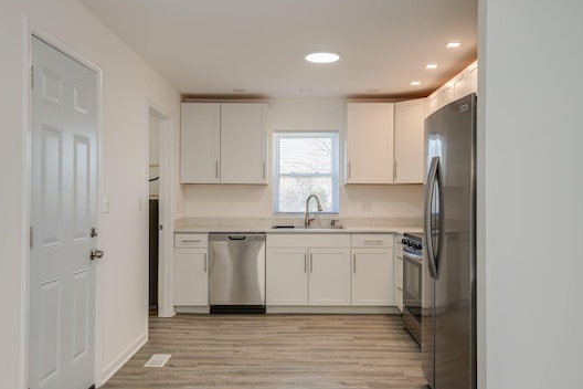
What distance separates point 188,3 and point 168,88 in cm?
194

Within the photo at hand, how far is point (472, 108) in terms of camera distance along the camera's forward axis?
214 centimetres

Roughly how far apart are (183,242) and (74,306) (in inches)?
83.3

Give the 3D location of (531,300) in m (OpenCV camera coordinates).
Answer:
(1.09, 0.48, 1.93)

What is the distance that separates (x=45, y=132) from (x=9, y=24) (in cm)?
53

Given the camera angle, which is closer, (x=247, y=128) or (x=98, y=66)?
(x=98, y=66)

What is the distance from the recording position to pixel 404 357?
339cm

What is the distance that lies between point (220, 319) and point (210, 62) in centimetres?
258

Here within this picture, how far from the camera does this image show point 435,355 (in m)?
2.62

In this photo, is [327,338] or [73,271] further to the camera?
[327,338]

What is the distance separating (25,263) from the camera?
2.04 m

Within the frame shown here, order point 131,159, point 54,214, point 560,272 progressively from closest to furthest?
point 560,272
point 54,214
point 131,159

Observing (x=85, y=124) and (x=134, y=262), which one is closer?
(x=85, y=124)

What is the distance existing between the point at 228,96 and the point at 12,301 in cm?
364

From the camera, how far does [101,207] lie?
2847 millimetres

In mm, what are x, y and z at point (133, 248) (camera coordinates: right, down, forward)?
(-1284, 434, 3456)

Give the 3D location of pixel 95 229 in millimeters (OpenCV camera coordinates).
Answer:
(-1273, 226, 2775)

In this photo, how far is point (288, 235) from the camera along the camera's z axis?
4.69m

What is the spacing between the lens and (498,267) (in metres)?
1.94

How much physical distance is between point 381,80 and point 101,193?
9.55 feet

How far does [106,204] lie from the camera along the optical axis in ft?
9.68

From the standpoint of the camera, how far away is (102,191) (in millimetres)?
2868

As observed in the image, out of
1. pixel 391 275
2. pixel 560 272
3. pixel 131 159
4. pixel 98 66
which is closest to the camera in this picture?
pixel 560 272
